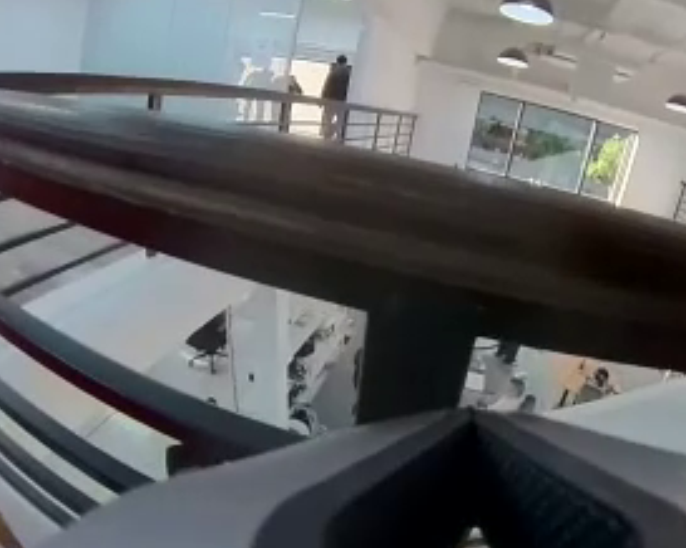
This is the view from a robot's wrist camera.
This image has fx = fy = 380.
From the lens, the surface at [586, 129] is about 558.7 centimeters away.
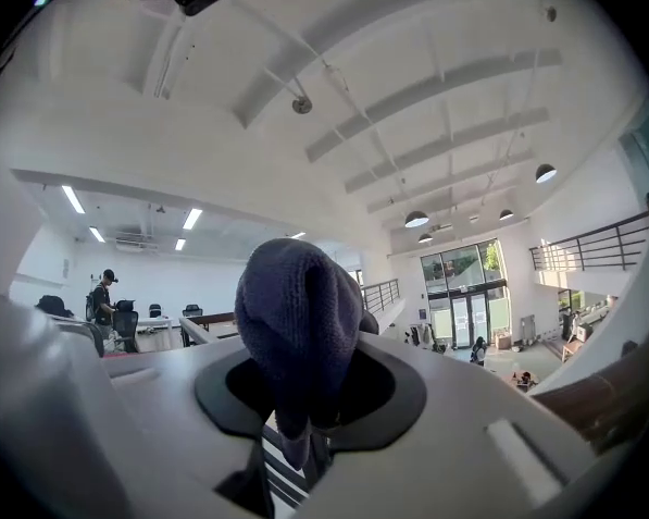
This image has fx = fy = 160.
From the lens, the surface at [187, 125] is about 117.3 centimeters away.
